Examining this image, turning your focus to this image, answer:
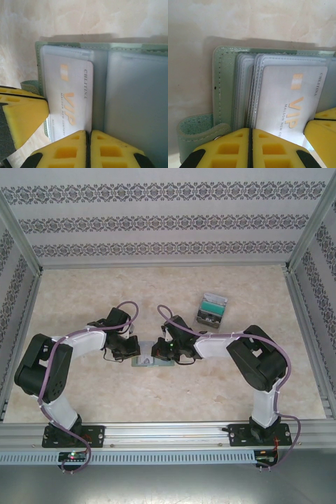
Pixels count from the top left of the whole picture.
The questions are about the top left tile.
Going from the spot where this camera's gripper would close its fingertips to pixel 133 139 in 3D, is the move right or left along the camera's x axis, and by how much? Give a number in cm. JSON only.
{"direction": "right", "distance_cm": 2.4}

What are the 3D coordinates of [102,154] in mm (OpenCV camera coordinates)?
(10, 37, 71)

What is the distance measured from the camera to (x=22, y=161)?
0.275m

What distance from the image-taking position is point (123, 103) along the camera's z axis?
7.5 centimetres

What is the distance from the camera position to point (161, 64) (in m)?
0.059

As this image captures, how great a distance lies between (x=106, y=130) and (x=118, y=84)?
33mm

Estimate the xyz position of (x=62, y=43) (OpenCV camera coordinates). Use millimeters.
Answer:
(-17, -33, 111)

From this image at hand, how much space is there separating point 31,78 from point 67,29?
8.8cm

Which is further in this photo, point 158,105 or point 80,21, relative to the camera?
point 80,21

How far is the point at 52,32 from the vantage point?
4.70 inches

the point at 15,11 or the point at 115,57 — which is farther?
the point at 15,11

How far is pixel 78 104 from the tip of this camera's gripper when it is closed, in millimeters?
24

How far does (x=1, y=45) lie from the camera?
21.8 centimetres

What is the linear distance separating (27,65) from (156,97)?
0.147 metres

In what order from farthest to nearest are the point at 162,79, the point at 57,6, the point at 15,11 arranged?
the point at 15,11 → the point at 57,6 → the point at 162,79

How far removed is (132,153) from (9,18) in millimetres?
201

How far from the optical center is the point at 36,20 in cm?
13.3

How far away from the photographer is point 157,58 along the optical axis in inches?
2.35

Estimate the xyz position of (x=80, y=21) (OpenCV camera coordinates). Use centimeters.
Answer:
(-0.2, -4.2, 9.4)

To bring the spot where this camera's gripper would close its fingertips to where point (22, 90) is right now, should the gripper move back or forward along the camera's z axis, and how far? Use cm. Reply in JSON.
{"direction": "forward", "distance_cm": 4.4}

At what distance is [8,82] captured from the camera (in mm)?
233

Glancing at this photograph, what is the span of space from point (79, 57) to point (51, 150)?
0.175 feet

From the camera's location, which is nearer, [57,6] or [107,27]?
[107,27]

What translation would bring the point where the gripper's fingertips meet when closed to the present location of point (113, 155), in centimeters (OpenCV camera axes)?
(1.2, 0.1, -2.2)

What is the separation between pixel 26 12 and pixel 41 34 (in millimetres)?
35

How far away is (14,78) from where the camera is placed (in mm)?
206

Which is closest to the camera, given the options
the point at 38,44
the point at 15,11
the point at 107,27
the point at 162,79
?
the point at 162,79
